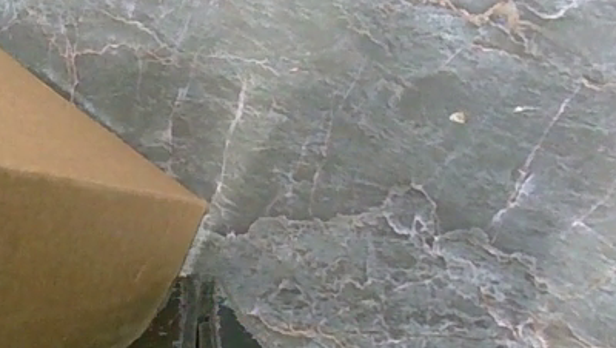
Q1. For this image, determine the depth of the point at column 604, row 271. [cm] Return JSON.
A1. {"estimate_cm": 14}

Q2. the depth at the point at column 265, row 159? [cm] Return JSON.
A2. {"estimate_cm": 15}

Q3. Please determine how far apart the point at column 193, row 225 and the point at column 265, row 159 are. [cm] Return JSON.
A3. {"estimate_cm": 2}

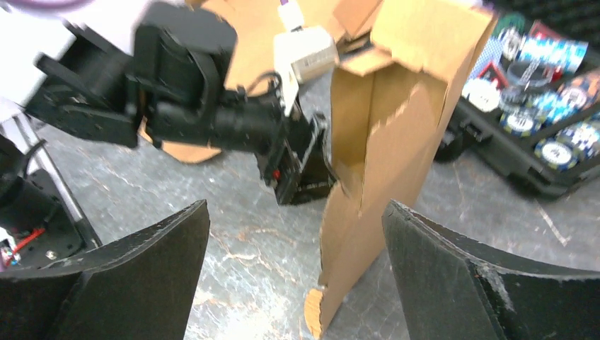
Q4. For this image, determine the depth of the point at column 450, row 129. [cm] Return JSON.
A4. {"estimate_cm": 41}

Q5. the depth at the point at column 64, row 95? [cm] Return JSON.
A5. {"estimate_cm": 23}

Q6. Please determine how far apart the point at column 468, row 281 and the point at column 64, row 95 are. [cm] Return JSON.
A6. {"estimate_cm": 28}

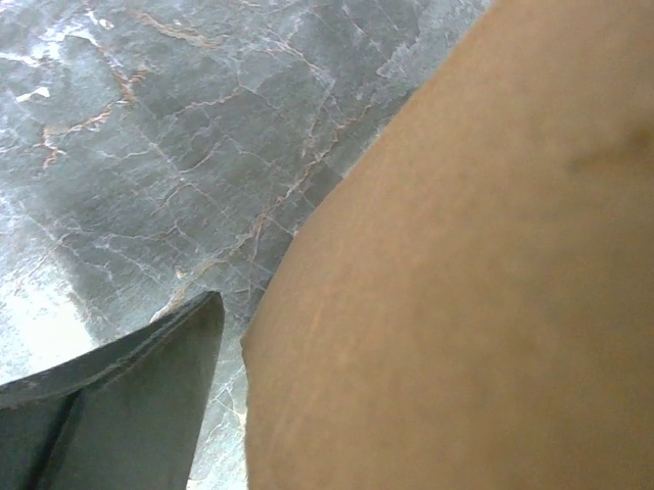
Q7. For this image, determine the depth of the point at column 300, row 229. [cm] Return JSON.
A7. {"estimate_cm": 18}

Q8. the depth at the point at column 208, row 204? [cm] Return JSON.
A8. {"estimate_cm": 17}

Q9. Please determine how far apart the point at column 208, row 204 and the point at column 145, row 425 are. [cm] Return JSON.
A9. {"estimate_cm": 9}

